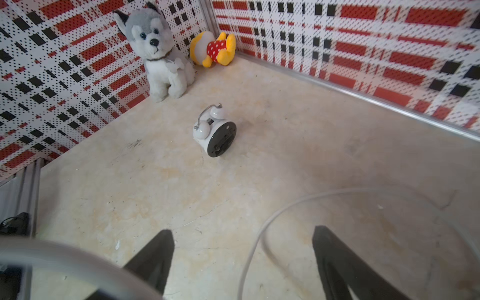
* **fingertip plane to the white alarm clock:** 0.231 meters
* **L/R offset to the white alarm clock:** Left: 0.054 meters
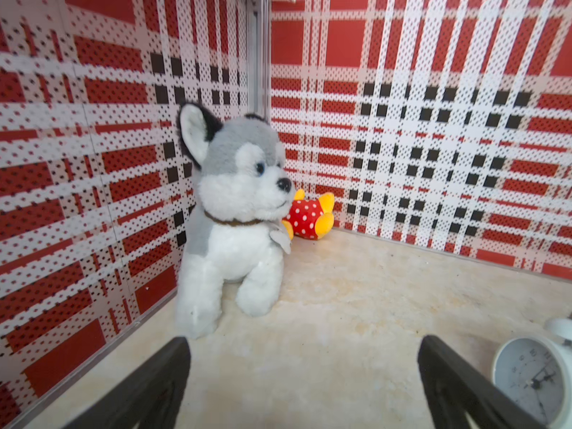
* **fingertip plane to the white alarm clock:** 0.041 meters
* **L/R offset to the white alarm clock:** Right: 0.192 meters
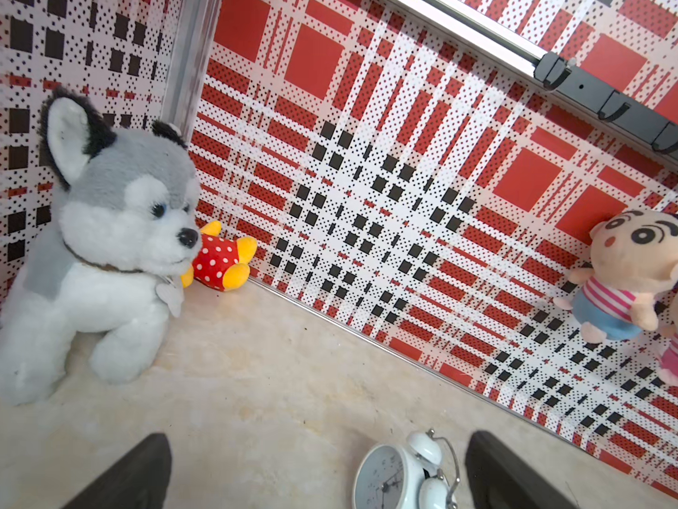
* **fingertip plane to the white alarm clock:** 0.090 meters
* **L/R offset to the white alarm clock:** Right: 0.071 meters
